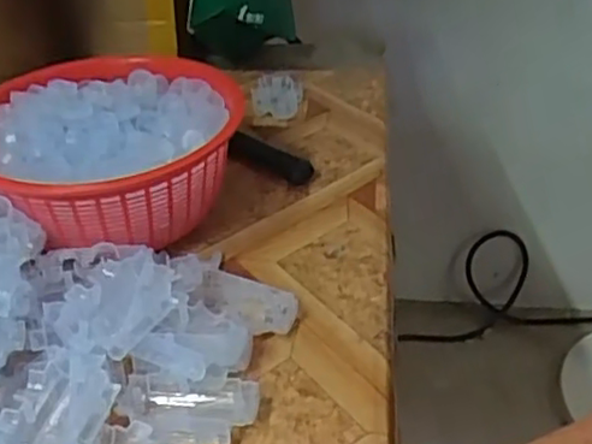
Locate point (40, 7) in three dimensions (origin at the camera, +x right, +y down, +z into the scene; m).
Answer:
(-0.247, -0.207, 0.740)

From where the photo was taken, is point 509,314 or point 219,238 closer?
point 219,238

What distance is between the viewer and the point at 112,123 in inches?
21.94

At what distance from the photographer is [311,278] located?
49.3 cm

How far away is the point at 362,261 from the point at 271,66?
338mm

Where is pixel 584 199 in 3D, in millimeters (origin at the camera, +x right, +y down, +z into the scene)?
(530, -42, 1448)

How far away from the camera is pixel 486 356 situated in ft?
4.915

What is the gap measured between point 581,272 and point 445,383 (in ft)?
1.104

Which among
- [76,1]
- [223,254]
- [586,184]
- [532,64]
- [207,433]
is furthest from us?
[586,184]

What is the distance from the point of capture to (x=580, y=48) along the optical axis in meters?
1.297

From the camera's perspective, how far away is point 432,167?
135.5 centimetres

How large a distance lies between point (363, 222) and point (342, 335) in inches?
4.33

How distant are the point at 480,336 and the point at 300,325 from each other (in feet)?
3.654

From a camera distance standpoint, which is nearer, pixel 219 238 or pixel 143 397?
pixel 143 397

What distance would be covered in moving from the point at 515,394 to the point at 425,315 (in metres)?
0.229

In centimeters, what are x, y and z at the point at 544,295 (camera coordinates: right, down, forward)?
(48.0, 14.2, 152.1)

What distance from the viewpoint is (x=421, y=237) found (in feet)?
4.738

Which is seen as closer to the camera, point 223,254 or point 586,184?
point 223,254

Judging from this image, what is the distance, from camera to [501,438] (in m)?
1.461

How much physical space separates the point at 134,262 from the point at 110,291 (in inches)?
0.98

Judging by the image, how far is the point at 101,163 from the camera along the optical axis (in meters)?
0.532

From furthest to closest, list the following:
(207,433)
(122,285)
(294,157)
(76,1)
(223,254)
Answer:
(76,1) > (294,157) > (223,254) > (122,285) > (207,433)

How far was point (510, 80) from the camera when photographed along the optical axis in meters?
1.279
